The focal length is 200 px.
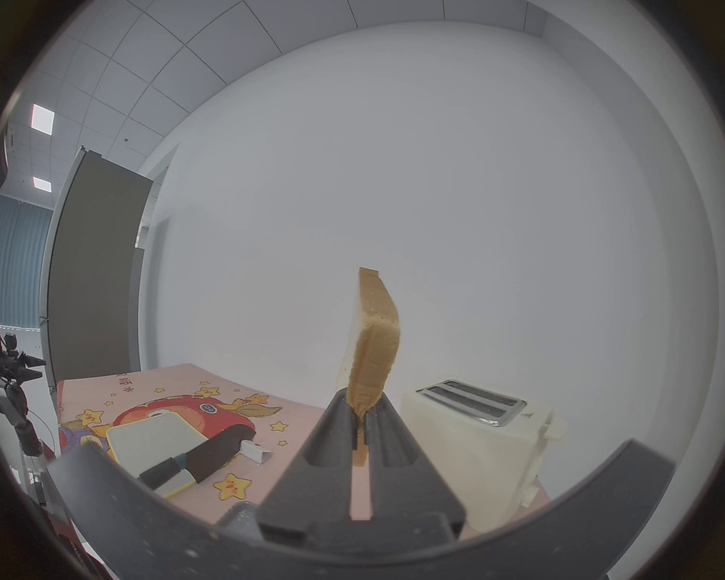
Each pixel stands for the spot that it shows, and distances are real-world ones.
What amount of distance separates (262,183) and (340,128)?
345 millimetres

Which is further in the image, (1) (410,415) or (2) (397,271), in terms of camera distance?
(2) (397,271)

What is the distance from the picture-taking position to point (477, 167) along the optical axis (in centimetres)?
44.1

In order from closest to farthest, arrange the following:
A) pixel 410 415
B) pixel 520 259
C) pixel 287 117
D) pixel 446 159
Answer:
1. pixel 410 415
2. pixel 520 259
3. pixel 446 159
4. pixel 287 117

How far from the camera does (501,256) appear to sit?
1.366 feet

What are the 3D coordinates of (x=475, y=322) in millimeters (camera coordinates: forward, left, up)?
(419, -268, -78)

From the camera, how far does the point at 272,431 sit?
0.36 metres

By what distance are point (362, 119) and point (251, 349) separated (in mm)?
866

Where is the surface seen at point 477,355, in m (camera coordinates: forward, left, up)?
(0.409, -0.272, -0.156)

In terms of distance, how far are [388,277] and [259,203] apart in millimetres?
536

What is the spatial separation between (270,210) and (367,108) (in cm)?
50.2

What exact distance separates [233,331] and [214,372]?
8.78 inches

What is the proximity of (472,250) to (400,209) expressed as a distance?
21.2 cm

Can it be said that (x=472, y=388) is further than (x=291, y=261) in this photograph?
No

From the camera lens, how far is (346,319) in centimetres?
50.4

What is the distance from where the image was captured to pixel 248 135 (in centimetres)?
70.8

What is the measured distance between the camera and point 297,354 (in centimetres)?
53.2

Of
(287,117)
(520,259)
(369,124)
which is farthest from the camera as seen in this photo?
(287,117)

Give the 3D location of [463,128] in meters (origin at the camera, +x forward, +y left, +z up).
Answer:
(0.452, -0.310, 0.493)

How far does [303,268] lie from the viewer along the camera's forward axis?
55.3 centimetres

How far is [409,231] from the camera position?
1.589 feet

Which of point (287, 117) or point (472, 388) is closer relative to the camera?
point (472, 388)

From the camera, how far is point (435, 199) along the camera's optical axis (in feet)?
1.54
